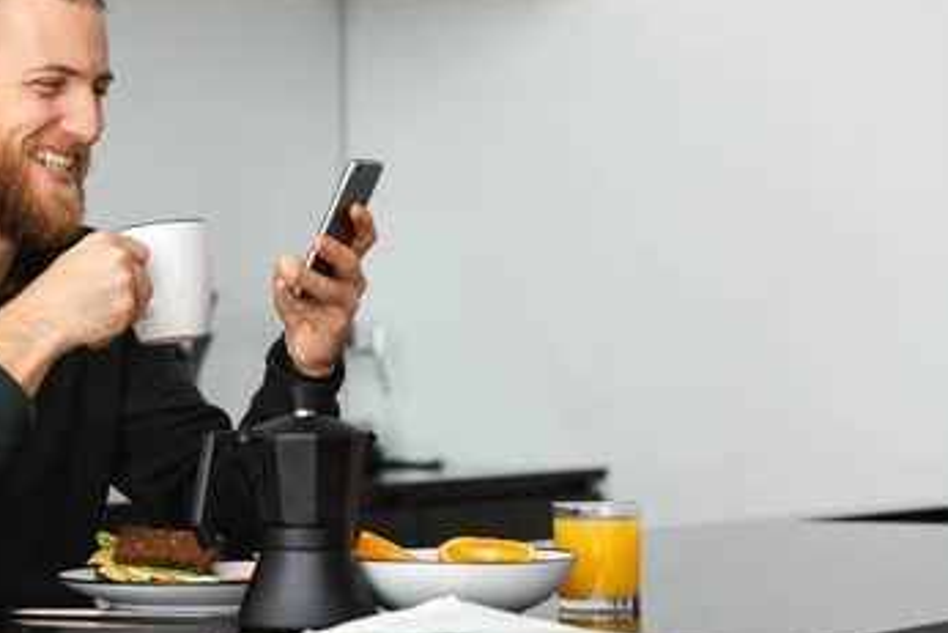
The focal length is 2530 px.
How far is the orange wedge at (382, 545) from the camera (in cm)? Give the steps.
Endpoints: (355, 539), (411, 557)
Real size ≈ 4.1 cm
Size in pixels = sqrt((411 - 355)^2 + (557 - 539)^2) = 59 px
Depth = focal length * real size / size in pixels = 2530 * 4.1 / 59 = 175.8 cm
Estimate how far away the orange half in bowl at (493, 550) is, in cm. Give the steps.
Endpoints: (437, 550), (537, 550)
Real size ≈ 6.7 cm
Size in pixels = 537 - 437 = 100 px
Depth = focal length * real size / size in pixels = 2530 * 6.7 / 100 = 169.5 cm
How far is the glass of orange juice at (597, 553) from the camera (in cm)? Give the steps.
Endpoints: (596, 500), (596, 620)
Real size ≈ 8.2 cm
Size in pixels = 620 - 500 = 120 px
Depth = focal length * real size / size in pixels = 2530 * 8.2 / 120 = 172.9 cm
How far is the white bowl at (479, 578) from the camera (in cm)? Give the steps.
Endpoints: (360, 567), (573, 564)
Real size ≈ 14.2 cm
Size in pixels = sqrt((573 - 360)^2 + (567 - 564)^2) = 213 px
Depth = focal length * real size / size in pixels = 2530 * 14.2 / 213 = 168.7 cm
